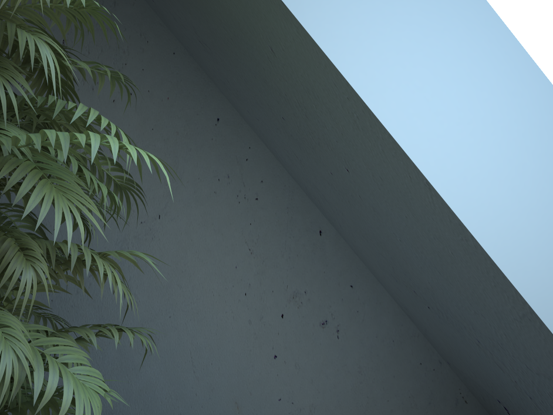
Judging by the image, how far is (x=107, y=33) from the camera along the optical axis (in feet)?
6.76

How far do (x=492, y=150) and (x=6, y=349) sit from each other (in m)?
0.95

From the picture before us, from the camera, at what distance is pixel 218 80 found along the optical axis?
2.00 m

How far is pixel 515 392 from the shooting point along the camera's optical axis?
1603 millimetres

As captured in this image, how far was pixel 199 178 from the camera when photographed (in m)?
2.09

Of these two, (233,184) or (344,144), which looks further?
(233,184)

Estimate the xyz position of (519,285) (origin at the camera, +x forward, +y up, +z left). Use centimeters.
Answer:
(105, -16, -49)

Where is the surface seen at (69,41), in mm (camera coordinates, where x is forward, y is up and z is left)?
(2039, 650, 811)

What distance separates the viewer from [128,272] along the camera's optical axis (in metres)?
2.04

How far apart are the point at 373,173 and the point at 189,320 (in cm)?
112

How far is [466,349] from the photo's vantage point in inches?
68.4

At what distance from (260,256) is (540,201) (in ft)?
4.01

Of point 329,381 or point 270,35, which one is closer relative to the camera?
point 270,35

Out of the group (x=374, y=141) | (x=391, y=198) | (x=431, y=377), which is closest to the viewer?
(x=374, y=141)

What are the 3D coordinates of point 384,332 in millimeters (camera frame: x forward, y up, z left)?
(2160, -518, -447)

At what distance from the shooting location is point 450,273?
4.33 ft

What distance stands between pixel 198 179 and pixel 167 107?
0.31 m

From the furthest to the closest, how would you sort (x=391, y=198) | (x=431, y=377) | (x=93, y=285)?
(x=431, y=377), (x=93, y=285), (x=391, y=198)

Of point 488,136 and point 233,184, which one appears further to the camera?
point 233,184

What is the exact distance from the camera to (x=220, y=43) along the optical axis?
1.60 metres

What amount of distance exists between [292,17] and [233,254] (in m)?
1.22

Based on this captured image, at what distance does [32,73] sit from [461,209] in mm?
976

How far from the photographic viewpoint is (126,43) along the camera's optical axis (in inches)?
81.4
